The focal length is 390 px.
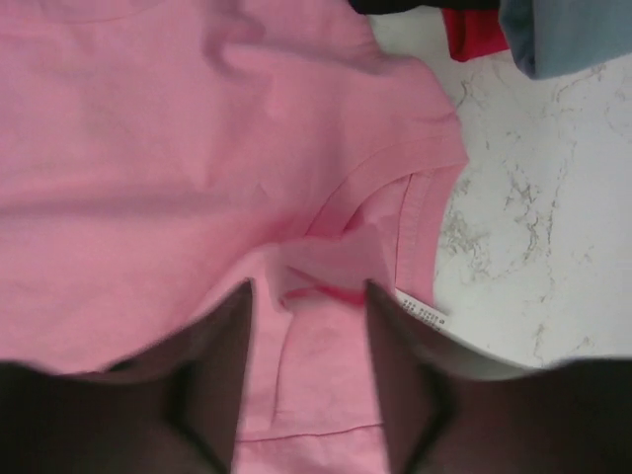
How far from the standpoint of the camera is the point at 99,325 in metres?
0.220

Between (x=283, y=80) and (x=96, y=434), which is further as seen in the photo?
(x=283, y=80)

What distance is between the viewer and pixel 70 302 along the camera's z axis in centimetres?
21.7

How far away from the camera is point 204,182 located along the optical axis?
208 mm

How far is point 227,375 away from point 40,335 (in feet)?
0.587

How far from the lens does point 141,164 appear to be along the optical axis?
20.4 centimetres

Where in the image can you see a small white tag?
(420, 314)

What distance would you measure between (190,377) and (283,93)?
0.164 m

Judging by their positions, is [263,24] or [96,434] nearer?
[96,434]

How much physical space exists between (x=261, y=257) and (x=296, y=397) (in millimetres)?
97

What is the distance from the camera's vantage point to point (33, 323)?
0.218m

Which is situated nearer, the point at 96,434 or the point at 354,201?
the point at 96,434

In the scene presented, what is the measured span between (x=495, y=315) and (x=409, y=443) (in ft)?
0.562

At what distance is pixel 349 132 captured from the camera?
206 mm

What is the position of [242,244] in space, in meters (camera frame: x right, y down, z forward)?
(-0.040, 0.004, 0.215)

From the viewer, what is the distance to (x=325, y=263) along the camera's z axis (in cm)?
19.5

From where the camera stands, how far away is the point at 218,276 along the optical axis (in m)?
0.218

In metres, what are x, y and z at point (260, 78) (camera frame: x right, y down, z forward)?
(-0.028, -0.083, 0.199)
